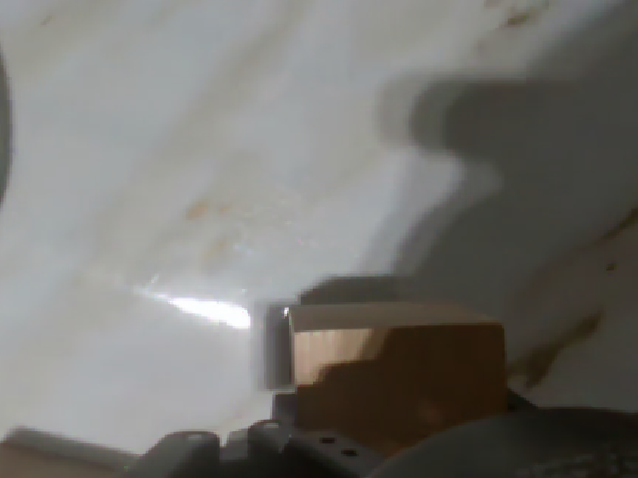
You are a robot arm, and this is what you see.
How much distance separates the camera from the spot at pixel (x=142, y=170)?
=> I'd estimate 10.2 inches.
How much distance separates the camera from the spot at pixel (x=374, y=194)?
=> I'd estimate 10.2 inches.
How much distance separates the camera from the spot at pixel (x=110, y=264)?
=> I'd estimate 10.2 inches.
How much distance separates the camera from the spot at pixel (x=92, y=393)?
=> I'd estimate 10.2 inches.
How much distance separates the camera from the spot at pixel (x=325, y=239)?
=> I'd estimate 10.2 inches.
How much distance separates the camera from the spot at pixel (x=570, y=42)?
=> I'd estimate 10.2 inches.
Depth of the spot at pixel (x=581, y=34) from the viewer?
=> Somewhere near 10.2 inches.
